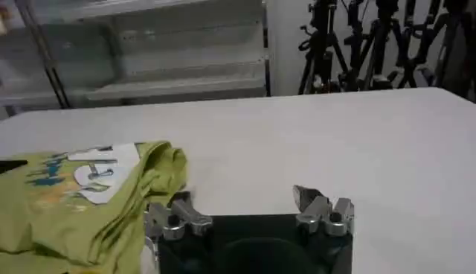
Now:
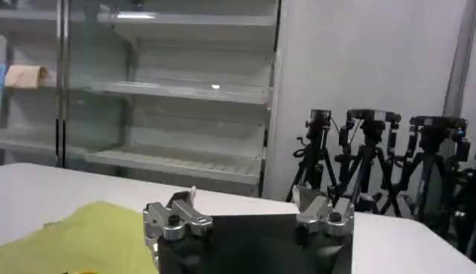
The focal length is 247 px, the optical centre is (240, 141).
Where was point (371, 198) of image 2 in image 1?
[386, 78]
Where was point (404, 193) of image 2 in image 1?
[422, 66]
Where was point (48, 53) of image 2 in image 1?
out of view
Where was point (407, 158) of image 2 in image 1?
[427, 26]
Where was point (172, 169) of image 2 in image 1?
[176, 90]
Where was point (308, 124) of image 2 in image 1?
[311, 8]
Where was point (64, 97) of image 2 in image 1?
[39, 37]
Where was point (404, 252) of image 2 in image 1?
[422, 119]
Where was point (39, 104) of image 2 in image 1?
[20, 52]
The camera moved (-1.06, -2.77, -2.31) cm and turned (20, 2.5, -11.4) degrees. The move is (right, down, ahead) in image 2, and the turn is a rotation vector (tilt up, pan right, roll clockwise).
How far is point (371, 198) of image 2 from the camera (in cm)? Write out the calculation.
Same point in image 1: (386, 78)
Lens distortion: small
Without the rotation = (386, 78) rotated by (-20, -2.5, 11.4) degrees = (372, 194)
Parallax in y = 194 - 198 = -4 px, too small to triangulate
Depth ~ 122.3 cm
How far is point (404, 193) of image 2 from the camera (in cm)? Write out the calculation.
Same point in image 1: (422, 66)
Lens distortion: small
Without the rotation = (422, 66) rotated by (-20, -2.5, 11.4) degrees = (405, 189)
Parallax in y = 189 - 193 = -4 px, too small to triangulate
Depth ~ 137.4 cm
